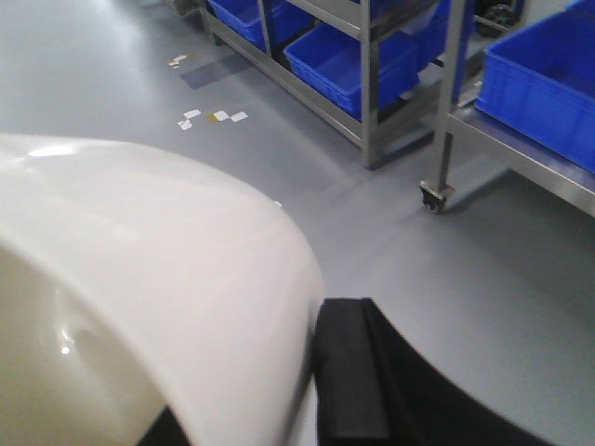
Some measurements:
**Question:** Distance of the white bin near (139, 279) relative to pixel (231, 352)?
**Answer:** 2.2cm

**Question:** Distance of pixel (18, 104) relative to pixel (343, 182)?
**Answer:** 175.6cm

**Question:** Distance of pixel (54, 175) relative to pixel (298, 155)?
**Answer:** 173.3cm

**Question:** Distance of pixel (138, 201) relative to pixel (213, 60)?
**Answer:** 248.5cm

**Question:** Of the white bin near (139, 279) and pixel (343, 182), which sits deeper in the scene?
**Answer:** pixel (343, 182)

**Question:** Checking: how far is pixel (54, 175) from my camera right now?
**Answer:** 9.7cm

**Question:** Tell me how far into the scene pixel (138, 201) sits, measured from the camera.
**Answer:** 9.8cm

